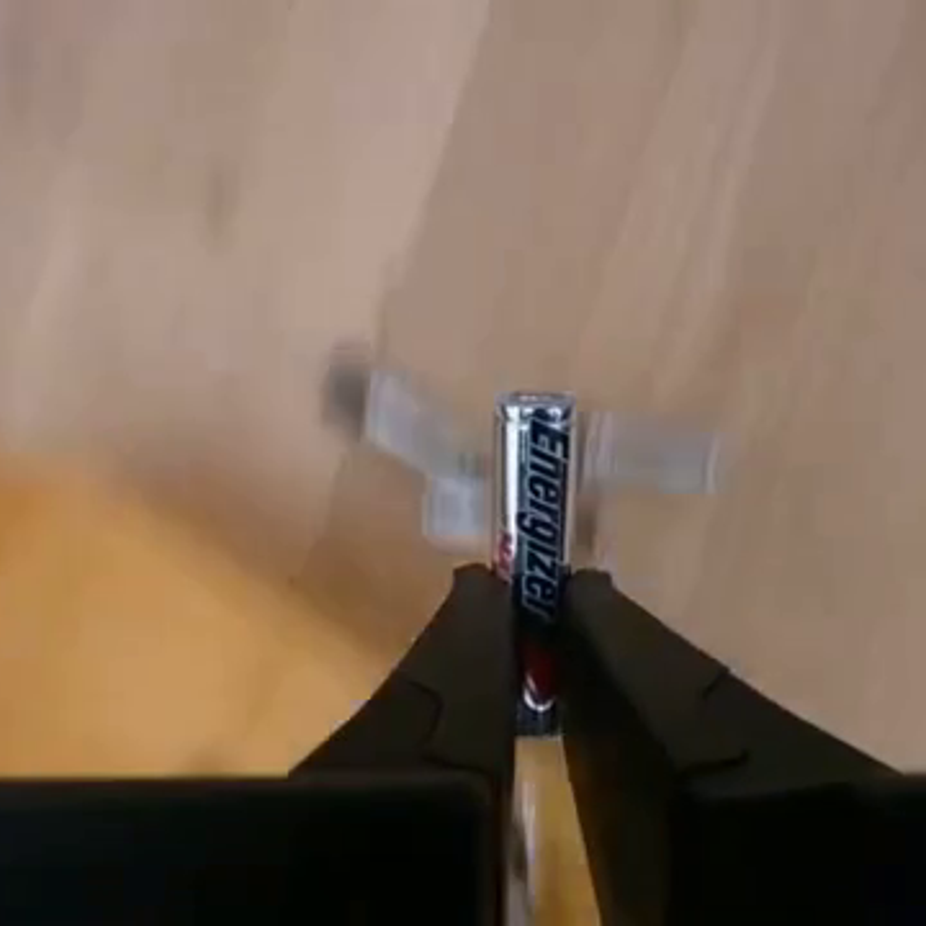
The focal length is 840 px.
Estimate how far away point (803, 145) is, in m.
0.19
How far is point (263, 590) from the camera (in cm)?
21.3
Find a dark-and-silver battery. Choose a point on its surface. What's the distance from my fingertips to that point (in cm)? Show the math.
Where the fingertips would meet: at (536, 617), depth ≈ 11.0 cm
Dark-and-silver battery: at (536, 420), depth ≈ 9.4 cm
Ahead = object depth - fingertip depth = 9.4 - 11.0 = -1.6 cm
Right of the fingertips ≈ -0.1 cm
Down from the fingertips ≈ -2.5 cm
Total distance = √(ahead² + right² + down²) = √((-1.6)² + (-0.1)² + (-2.5)²) = 3.0 cm
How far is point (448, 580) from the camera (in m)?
0.21
